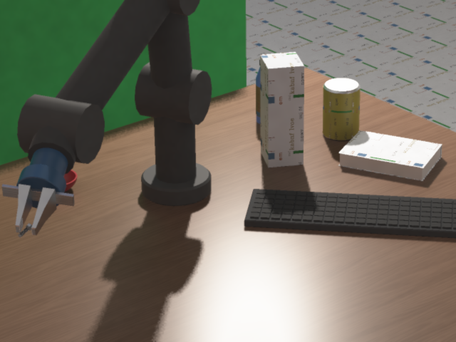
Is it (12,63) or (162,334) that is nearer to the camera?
(162,334)

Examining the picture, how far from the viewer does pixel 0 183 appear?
287.8 centimetres

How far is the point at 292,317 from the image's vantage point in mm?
2421

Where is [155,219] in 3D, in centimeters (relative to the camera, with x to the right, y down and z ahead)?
(-13.1, 8.7, 273.6)

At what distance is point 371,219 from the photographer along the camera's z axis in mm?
2686

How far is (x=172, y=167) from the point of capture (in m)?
2.774

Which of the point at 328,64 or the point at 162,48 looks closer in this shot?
the point at 162,48

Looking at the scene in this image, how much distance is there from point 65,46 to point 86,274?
0.824 m

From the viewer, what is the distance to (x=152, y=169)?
2.842 meters

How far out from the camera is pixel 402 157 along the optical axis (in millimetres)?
2892

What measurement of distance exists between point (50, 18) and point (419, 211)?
3.124 ft

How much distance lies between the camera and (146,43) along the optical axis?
2571mm

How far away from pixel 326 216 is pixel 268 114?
10.79 inches

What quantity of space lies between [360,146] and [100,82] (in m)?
0.657

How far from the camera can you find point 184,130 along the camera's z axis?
2.747 meters

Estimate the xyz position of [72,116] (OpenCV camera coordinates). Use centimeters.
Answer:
(-25.1, -8.8, 243.0)

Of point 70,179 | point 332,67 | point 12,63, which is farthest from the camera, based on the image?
point 332,67
